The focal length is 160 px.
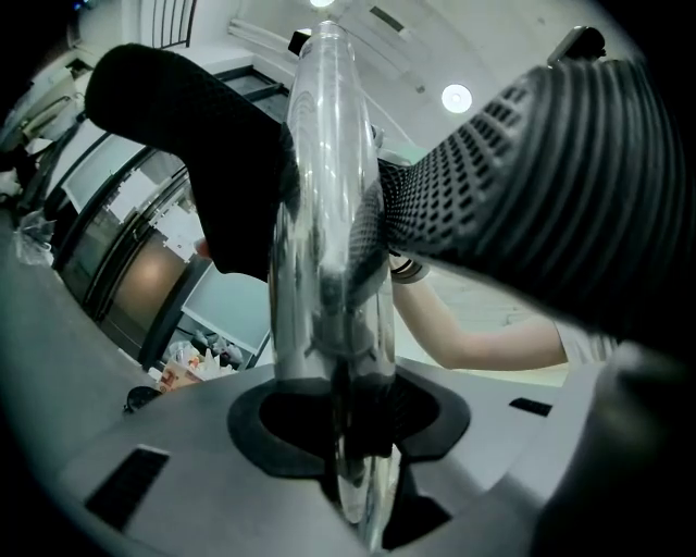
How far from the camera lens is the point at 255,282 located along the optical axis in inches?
68.89

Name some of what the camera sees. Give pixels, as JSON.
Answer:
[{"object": "ribbed black hose", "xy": [567, 186]}, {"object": "tube", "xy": [325, 218]}]

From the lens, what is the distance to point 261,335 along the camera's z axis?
1687 mm

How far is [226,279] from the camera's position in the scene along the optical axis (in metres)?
1.537
